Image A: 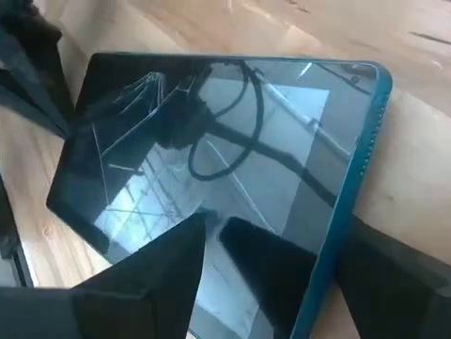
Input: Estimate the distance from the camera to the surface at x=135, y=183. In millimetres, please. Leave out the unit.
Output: 148
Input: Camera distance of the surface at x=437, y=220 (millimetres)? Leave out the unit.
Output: 91
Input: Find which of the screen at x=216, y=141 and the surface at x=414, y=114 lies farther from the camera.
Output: screen at x=216, y=141
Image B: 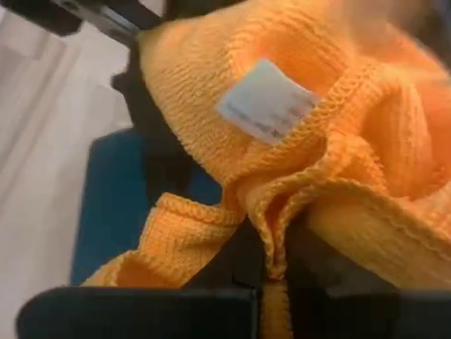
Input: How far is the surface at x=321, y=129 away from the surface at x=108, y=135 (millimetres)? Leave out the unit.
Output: 277
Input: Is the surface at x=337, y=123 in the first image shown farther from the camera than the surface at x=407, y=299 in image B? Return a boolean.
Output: true
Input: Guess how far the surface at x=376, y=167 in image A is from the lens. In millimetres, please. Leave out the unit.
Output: 103
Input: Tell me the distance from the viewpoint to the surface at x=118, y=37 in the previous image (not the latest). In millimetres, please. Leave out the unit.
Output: 205
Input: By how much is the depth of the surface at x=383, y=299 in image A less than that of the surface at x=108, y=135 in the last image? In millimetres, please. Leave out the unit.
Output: 250
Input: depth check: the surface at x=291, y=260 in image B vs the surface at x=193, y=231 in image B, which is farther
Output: surface at x=193, y=231 in image B
